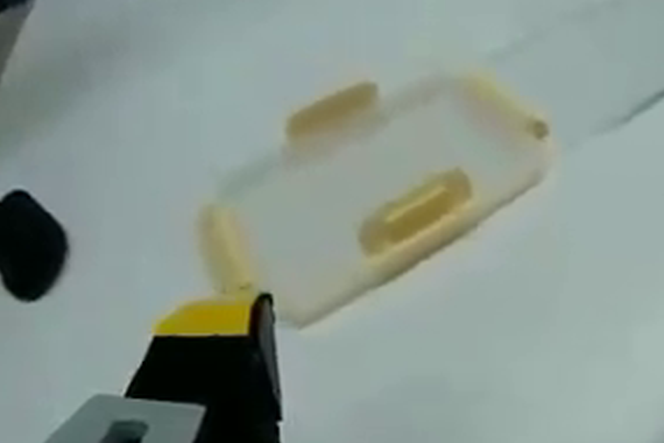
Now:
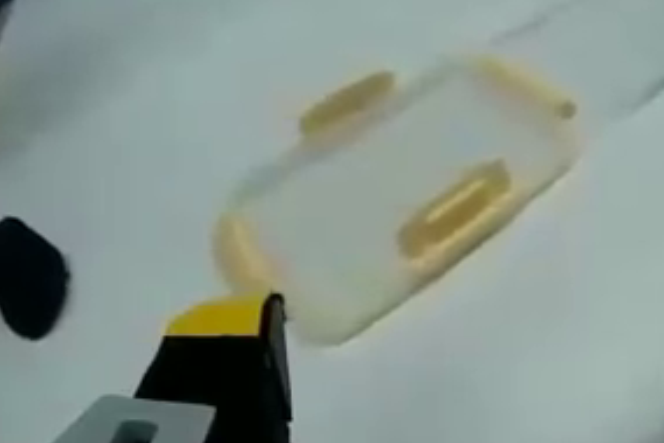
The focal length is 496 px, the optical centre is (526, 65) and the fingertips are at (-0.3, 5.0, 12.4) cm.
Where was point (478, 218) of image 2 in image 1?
[440, 222]
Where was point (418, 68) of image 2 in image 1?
[407, 80]
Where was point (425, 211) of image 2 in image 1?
[384, 211]
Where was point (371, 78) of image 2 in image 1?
[355, 88]
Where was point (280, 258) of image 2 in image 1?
[258, 248]
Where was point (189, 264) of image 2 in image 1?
[175, 244]
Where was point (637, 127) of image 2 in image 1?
[609, 147]
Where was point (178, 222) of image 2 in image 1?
[170, 208]
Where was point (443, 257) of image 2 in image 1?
[405, 256]
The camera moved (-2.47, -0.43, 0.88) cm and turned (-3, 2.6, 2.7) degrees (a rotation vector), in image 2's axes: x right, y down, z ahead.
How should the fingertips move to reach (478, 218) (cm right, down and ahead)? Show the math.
In image 1: (440, 222)
Lens distortion: small
Without the rotation = (440, 222) rotated by (3, -2.6, -2.7) degrees = (425, 199)
Parallax in x = 425 - 478 = -53 px
Pixels from centre = 425 - 526 = -101 px
Depth = (focal length * move right - pixels from centre * move ahead) / parallax = (496 * (-2.47) - (-101) * 0.88) / (-53) = (-1225.12 - (-88.88)) / (-53) = -1136.24 / (-53) = 21.4 cm
Right of the camera ≈ -2.2 cm
Down from the camera ≈ 6.9 cm
Offset = (right, down, depth) - fingertips = (-2.2, 6.9, 21.4) - (-0.3, 5.0, 12.4) = (-1.9, 1.9, 9.0) cm
Between the fingers? no
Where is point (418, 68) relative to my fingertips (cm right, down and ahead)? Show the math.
In image 1: (407, 80)
Lens distortion: small
Without the rotation = (407, 80) rotated by (3, -2.6, -2.7) degrees = (383, 60)
Parallax in x = 383 - 418 = -35 px
Pixels from centre = 383 - 526 = -143 px
Depth = (focal length * move right - pixels from centre * move ahead) / parallax = (496 * (-2.47) - (-143) * 0.88) / (-35) = (-1225.12 - (-125.84)) / (-35) = -1099.28 / (-35) = 31.4 cm
Right of the camera ≈ -7.0 cm
Down from the camera ≈ 0.2 cm
Offset = (right, down, depth) - fingertips = (-7.0, 0.2, 31.4) - (-0.3, 5.0, 12.4) = (-6.7, -4.8, 19.0) cm
Between the fingers? no
